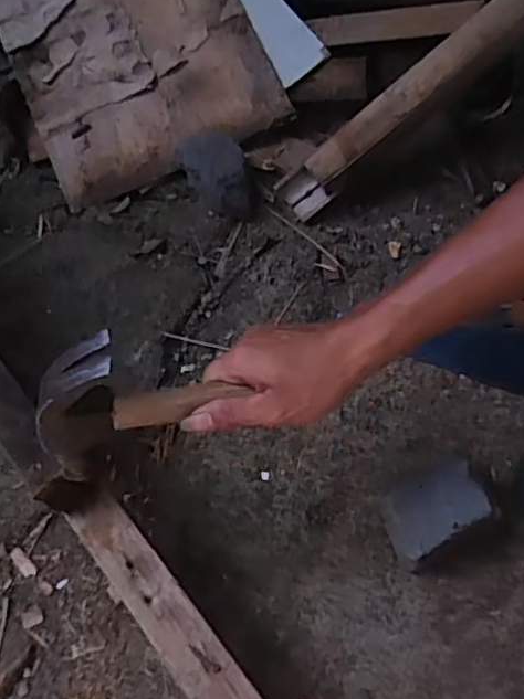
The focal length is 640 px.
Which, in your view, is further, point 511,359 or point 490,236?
point 511,359

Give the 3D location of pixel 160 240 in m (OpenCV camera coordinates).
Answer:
(-0.130, -0.145, 0.849)

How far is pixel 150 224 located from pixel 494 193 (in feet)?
1.505

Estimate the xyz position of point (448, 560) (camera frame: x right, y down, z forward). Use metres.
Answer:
(0.178, 0.198, 0.619)

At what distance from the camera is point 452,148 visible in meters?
0.848

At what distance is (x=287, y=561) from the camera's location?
2.091 ft

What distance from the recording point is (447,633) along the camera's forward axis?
1.956 ft

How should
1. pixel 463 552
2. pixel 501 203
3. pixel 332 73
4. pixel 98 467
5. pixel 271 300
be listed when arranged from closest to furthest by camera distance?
pixel 501 203
pixel 98 467
pixel 463 552
pixel 271 300
pixel 332 73

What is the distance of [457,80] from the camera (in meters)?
0.746

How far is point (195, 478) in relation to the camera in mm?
687

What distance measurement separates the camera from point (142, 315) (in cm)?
80.0

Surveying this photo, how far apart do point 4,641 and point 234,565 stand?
225 mm

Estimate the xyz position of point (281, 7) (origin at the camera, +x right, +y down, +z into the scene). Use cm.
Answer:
(2.7, -48.7, 87.1)

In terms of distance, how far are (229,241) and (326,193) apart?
0.143 metres

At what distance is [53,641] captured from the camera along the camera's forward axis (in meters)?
0.658

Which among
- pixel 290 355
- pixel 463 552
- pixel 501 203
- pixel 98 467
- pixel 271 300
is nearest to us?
pixel 501 203

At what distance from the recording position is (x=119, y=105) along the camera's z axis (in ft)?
2.923

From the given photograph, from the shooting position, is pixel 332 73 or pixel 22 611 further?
pixel 332 73

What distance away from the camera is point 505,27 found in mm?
724

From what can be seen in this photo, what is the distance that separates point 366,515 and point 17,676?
349mm

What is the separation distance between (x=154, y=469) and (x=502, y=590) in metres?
0.364

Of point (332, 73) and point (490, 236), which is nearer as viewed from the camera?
point (490, 236)

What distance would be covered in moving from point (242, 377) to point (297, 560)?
0.256 m
